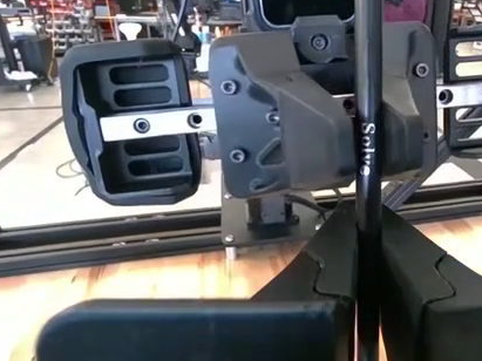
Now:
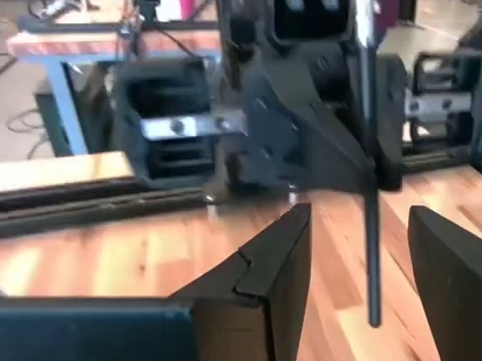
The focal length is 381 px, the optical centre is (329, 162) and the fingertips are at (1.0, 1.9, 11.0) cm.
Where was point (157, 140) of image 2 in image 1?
[117, 141]
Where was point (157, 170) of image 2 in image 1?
[121, 182]
